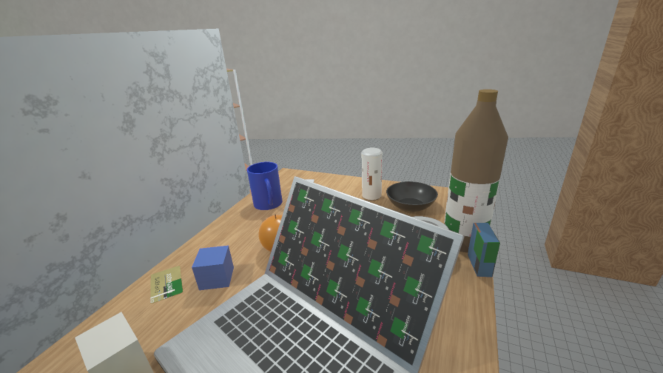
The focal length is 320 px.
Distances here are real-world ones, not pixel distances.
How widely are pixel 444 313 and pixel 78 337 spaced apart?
0.52 meters

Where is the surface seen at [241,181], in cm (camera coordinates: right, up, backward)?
(-32.9, 1.8, -116.0)

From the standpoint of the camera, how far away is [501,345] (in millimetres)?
1261

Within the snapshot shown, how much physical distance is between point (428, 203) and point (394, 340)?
0.39 m

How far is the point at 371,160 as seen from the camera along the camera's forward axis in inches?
31.41

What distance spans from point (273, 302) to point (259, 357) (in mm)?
101

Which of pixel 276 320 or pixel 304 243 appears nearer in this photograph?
pixel 276 320

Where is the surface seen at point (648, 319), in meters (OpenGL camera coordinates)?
(1.333, -0.559, -1.333)

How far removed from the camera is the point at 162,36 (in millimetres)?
794

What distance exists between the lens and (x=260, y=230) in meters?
0.65

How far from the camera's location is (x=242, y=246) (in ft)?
2.31

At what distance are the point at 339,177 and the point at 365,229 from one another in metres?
0.52

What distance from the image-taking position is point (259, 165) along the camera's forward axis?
0.86m

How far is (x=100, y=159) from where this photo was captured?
692 mm

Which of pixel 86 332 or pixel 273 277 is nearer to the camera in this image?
pixel 86 332

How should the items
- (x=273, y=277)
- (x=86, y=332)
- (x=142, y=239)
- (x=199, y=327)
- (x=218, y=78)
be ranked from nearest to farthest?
(x=86, y=332) → (x=199, y=327) → (x=273, y=277) → (x=142, y=239) → (x=218, y=78)

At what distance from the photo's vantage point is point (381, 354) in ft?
1.45

